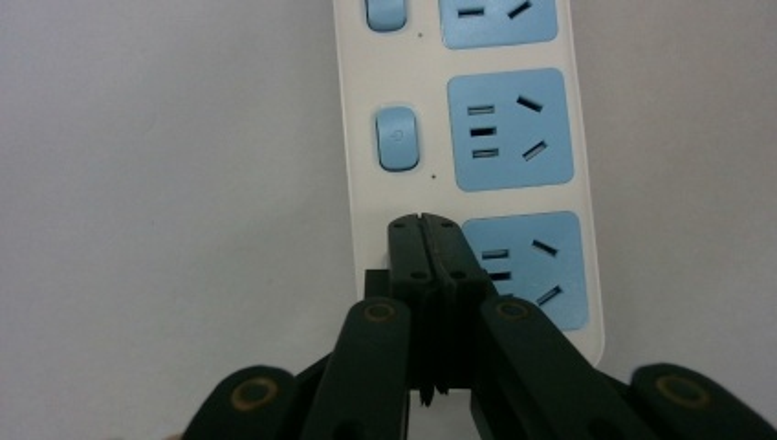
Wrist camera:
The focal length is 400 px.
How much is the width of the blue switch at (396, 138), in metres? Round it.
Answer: 0.01 m
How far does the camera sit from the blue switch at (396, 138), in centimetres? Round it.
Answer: 12 cm
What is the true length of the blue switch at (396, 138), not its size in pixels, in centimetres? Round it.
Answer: 2 cm
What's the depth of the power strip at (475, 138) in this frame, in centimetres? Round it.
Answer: 12 cm
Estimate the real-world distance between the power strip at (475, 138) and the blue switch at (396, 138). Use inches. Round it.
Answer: 1 in
